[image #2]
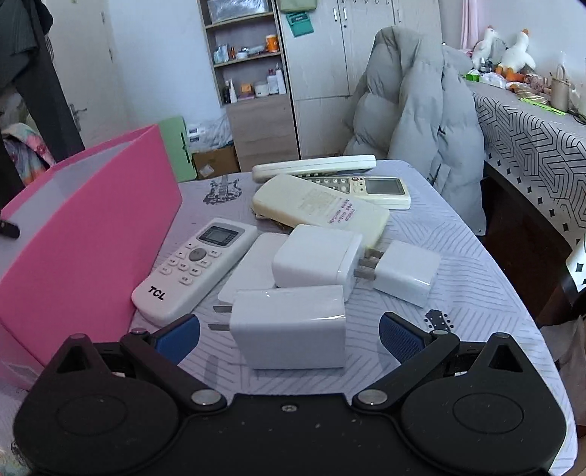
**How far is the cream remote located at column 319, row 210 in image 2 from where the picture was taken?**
about 245 millimetres

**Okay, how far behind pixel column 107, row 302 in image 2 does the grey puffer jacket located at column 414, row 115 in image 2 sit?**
about 434 millimetres

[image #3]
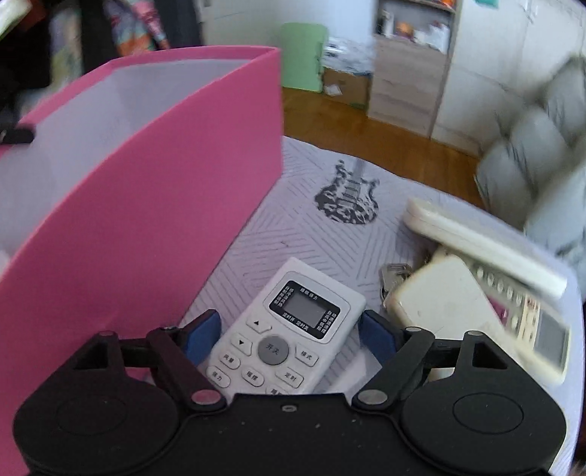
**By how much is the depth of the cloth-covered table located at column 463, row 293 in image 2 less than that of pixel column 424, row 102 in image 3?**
1338 millimetres

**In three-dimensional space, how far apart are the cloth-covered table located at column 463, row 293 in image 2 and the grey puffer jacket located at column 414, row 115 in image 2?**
about 573 millimetres

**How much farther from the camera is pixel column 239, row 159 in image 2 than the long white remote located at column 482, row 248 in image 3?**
1878 millimetres

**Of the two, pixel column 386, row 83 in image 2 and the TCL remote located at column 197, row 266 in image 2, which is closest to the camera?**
the TCL remote located at column 197, row 266 in image 2

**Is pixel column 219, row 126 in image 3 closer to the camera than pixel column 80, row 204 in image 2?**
yes

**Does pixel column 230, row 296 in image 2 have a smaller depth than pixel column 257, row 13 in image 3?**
yes

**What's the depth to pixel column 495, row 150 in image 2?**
about 626 millimetres

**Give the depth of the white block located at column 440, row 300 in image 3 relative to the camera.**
about 134 millimetres

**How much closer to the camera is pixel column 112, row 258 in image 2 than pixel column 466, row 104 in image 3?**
1158 millimetres

